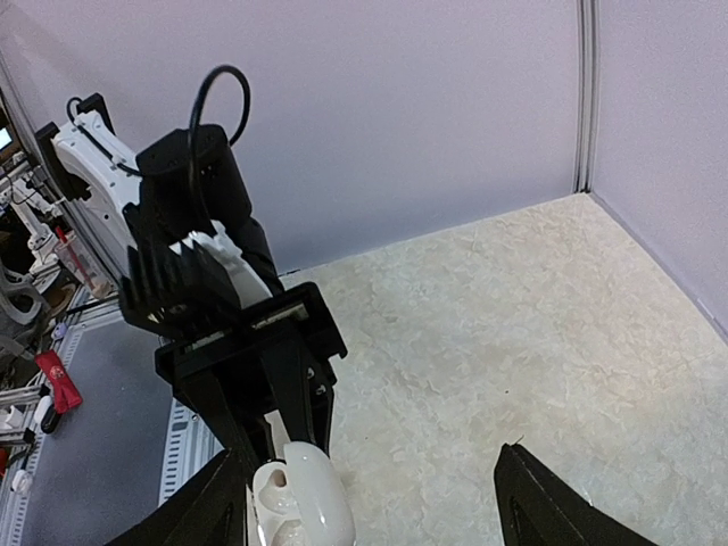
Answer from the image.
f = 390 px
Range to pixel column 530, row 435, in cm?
Roughly 40.3 centimeters from the viewpoint.
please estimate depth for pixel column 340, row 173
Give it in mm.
It's roughly 677 millimeters from the lens.
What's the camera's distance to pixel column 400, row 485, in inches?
15.7 inches or so.
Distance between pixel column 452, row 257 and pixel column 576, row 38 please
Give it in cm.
That's roughly 48.3 centimeters.
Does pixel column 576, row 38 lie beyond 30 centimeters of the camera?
Yes
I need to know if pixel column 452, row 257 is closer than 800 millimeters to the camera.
Yes
